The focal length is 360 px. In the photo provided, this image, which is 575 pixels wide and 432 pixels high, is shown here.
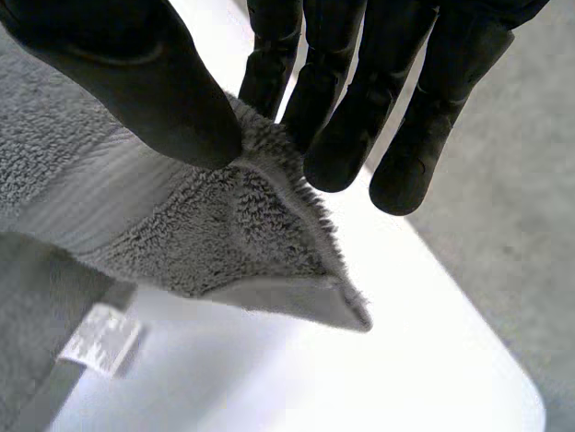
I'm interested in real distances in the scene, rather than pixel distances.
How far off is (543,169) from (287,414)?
50.7cm

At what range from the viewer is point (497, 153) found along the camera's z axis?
0.578 meters

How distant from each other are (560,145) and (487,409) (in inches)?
15.27

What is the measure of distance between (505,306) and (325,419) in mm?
438

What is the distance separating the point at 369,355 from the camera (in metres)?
0.422

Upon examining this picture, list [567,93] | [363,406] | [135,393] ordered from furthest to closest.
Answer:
[567,93] > [363,406] > [135,393]

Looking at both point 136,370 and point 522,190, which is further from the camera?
point 522,190

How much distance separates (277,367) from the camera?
0.345 meters

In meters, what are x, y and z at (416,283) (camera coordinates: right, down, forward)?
(0.208, 0.109, 0.585)

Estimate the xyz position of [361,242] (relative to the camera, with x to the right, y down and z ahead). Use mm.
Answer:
(115, 41, 565)

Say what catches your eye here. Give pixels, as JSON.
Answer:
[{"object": "towel", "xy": [222, 227]}]

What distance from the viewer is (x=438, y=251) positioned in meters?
0.672

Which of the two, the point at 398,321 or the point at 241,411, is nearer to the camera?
the point at 241,411

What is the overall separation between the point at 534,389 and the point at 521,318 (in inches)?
4.70

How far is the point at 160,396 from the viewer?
0.272 m

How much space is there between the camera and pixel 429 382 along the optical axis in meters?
0.457

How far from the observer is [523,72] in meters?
0.534

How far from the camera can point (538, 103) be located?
20.89 inches
